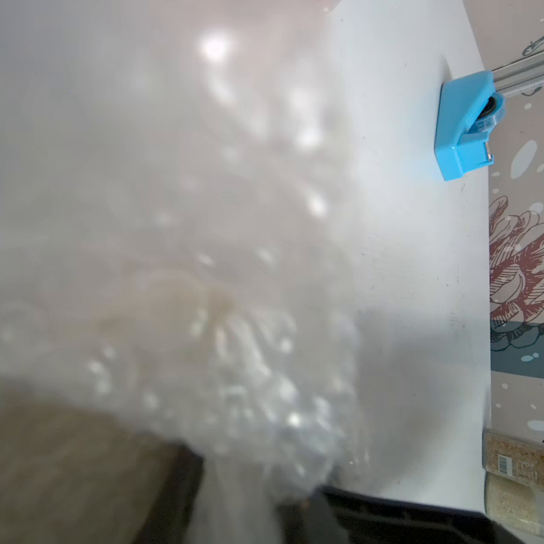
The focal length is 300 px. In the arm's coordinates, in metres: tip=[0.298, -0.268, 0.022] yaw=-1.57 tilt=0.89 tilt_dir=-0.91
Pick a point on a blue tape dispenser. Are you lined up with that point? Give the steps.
Blue tape dispenser: at (471, 100)
Where the gripper would land, going straight down: (214, 428)
Offset right in the picture ~ 0.309 m
Offset up in the picture ~ 0.210 m
Picture right, in the arm's axes = (cos(yaw), sin(yaw)) = (cos(-1.57), sin(-1.57)) = (0.001, -1.000)
Picture up, in the arm's axes = (-sin(yaw), cos(yaw)) = (1.000, 0.001)
Move = offset right * picture right + offset up * picture up = 0.309 * (0.001, -1.000) + 0.210 * (1.000, 0.001) = (0.210, -0.309) m
New position = tip + move = (0.298, -0.268) + (0.210, -0.309) = (0.508, -0.577) m
Distance to move = sqrt(0.210**2 + (-0.309)**2) = 0.374 m
Lined up (within 0.02 m)? 0.374 >= 0.02, so no
